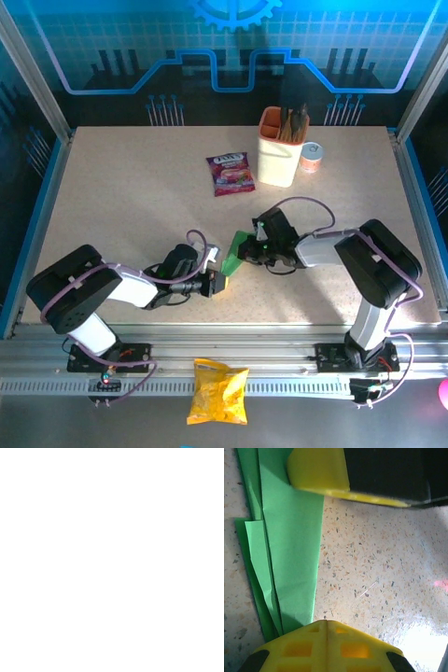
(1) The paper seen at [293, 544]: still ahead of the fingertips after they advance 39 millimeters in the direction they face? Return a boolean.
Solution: false
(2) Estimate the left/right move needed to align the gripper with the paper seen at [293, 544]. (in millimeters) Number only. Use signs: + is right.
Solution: -18
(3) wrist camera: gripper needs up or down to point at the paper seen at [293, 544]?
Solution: up
